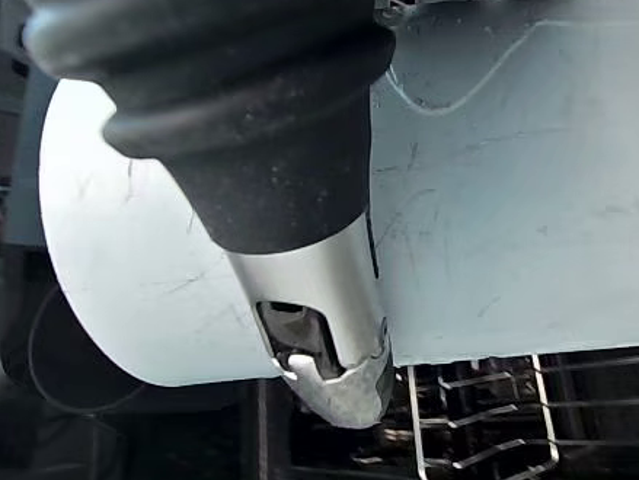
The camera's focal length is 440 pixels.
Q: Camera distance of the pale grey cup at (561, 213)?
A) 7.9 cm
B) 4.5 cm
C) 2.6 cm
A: A
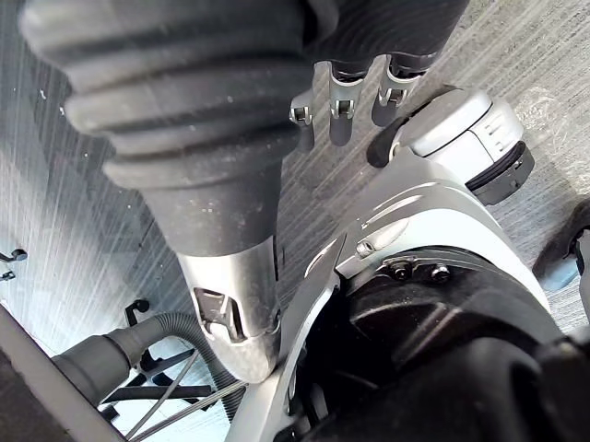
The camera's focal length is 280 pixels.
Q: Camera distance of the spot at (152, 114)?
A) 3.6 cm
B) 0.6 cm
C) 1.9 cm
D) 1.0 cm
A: A
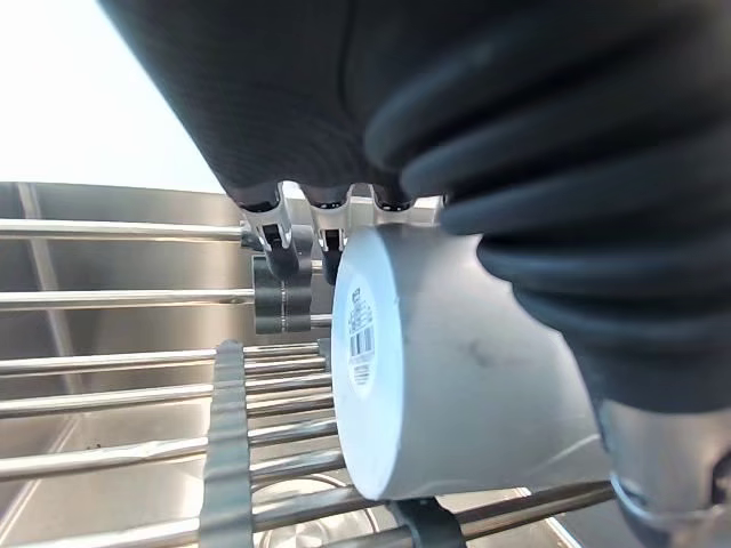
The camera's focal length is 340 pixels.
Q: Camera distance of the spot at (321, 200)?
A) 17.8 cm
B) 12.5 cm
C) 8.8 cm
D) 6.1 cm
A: B
